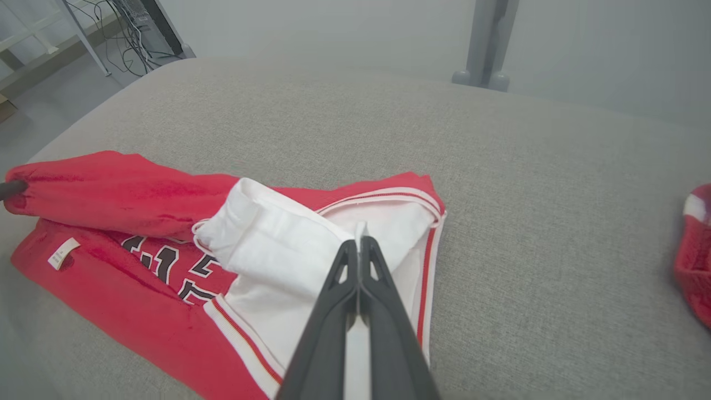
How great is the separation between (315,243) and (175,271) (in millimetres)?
154

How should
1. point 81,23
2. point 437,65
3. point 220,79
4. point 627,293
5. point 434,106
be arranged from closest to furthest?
point 627,293 → point 434,106 → point 220,79 → point 437,65 → point 81,23

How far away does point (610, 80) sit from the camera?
1.483 ft

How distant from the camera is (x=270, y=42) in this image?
74.0cm

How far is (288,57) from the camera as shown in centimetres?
74.3

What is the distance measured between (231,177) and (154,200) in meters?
0.070

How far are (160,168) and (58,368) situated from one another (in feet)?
0.641

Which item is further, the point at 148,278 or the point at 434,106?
the point at 434,106

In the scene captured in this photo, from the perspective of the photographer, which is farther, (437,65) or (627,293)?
(437,65)

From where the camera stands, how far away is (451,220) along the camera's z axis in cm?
21.2

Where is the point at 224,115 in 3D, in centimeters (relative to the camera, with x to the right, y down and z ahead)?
(-17.0, -13.9, 35.2)

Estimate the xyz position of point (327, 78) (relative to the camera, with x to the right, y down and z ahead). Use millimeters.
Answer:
(-39, -202, 382)

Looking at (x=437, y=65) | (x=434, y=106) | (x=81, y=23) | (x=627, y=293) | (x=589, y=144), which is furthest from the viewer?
(x=81, y=23)

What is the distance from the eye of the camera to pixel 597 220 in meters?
0.197

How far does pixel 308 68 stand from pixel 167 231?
321mm

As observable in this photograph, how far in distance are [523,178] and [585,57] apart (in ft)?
1.355

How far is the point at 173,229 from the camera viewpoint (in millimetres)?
225

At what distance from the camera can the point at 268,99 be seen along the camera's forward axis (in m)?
0.360

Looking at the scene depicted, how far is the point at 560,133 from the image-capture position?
0.843 ft

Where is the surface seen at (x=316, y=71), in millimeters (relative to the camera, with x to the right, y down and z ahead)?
(-57, -225, 405)

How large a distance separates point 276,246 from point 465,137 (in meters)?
0.214

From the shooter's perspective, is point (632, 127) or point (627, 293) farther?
point (632, 127)

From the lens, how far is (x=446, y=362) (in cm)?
16.2
